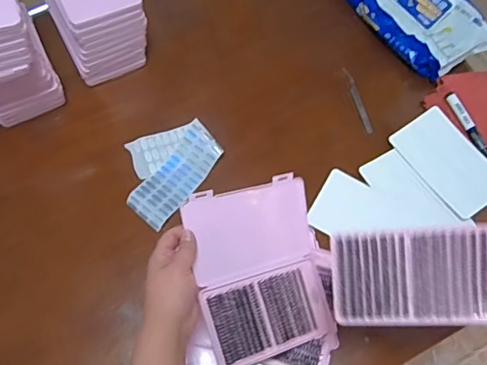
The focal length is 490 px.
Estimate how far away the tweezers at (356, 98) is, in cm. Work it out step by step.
Edge pixels: (344, 68), (371, 134)
Physical size across the view ≈ 11.8 cm
Size in the image = √((371 − 344)² + (134 − 68)²) = 71 px
Distance from the camera = focal length × physical size ÷ size in the image = 490 × 11.8 ÷ 71 = 81.4 cm
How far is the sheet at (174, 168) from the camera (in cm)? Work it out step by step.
Edge pixels: (201, 123), (127, 205)
Physical size across the view ≈ 16.9 cm
Size in the image = √((201 − 127)² + (205 − 123)²) = 110 px
Distance from the camera = focal length × physical size ÷ size in the image = 490 × 16.9 ÷ 110 = 75.3 cm
